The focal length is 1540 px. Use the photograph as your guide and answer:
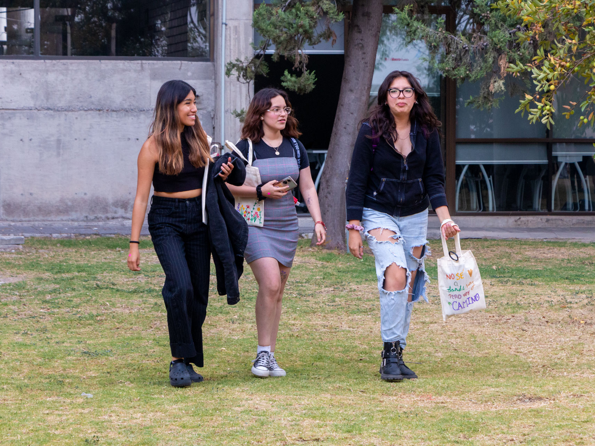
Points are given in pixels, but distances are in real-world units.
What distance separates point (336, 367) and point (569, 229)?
18606mm

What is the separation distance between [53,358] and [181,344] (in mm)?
1716

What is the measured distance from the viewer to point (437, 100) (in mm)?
28874

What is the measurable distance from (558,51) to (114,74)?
53.4 feet

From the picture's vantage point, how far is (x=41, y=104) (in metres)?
26.6

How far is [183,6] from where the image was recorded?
27266mm

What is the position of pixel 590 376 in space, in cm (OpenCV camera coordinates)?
(173, 91, 905)

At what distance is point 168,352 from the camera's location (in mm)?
10625

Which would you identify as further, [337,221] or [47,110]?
[47,110]

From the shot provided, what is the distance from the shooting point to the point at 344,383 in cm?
893

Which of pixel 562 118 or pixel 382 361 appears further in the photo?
pixel 562 118

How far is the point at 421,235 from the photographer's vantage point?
933cm

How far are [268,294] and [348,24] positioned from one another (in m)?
18.6

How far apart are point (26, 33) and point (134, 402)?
774 inches

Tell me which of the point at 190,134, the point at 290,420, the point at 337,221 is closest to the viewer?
the point at 290,420

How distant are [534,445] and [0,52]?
21440 mm

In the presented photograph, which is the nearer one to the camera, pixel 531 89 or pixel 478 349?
pixel 478 349

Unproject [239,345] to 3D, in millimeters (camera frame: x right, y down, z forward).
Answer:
(-420, 892, 11203)

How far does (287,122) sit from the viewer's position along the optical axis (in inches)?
384

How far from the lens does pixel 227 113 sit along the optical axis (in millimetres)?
26313

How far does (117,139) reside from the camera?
1064 inches

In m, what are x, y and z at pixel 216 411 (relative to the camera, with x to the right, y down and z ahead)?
(-0.40, 0.94, 7.67)

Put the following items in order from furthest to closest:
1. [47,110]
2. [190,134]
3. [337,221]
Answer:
[47,110] → [337,221] → [190,134]
